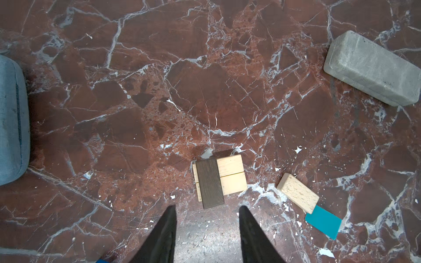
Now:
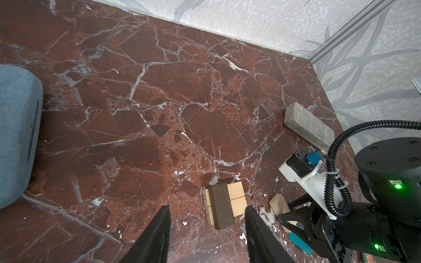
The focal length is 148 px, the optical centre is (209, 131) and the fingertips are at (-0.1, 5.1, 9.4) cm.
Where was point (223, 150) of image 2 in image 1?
[222, 116]
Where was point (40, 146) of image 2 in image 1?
[34, 127]
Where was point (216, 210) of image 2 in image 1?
[201, 188]
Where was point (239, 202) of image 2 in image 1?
[236, 179]
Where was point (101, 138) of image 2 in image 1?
[83, 115]
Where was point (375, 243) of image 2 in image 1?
out of view
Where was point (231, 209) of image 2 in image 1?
[220, 188]
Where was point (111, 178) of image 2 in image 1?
[98, 153]
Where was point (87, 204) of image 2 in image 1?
[79, 177]
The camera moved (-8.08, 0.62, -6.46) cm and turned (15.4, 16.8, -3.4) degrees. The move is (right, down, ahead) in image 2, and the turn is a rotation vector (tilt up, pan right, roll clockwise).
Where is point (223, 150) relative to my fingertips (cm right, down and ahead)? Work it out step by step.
In image 1: (222, 116)
Lens distortion: small
Corrected for the turn = (222, 116) rotated by (-15.4, -16.8, 3.4) degrees = (177, 156)
Disparity in x = 177 − 223 = -46 px
Pixels from centre = 177 − 209 = -32 px
Depth = (focal length × move right − pixels from centre × move ahead) ÷ disparity = (148 × (-8.08) − (-32) × (-6.46)) ÷ (-46) = (-1195.84 − 206.72) ÷ (-46) = -1402.56 ÷ (-46) = 30.5 cm
Right of the camera ≈ 3.0 cm
Down from the camera ≈ 3.7 cm
Offset = (right, down, depth) − fingertips = (3.0, 3.7, 30.5) − (-0.1, 5.1, 9.4) = (3.1, -1.4, 21.1) cm
If I closed now, would that point be between the fingertips? no
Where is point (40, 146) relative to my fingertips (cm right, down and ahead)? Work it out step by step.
In image 1: (34, 127)
Lens distortion: small
Corrected for the turn = (34, 127) rotated by (-15.4, -16.8, 3.4) degrees = (-141, 159)
Disparity in x = -141 − 40 = -181 px
Pixels from centre = -141 − 209 = -350 px
Depth = (focal length × move right − pixels from centre × move ahead) ÷ disparity = (148 × (-8.08) − (-350) × (-6.46)) ÷ (-181) = (-1195.84 − 2261) ÷ (-181) = -3456.84 ÷ (-181) = 19.1 cm
Right of the camera ≈ -22.0 cm
Down from the camera ≈ 1.9 cm
Offset = (right, down, depth) − fingertips = (-22.0, 1.9, 19.1) − (-0.1, 5.1, 9.4) = (-21.9, -3.2, 9.7) cm
If I closed now, would that point be between the fingertips? no
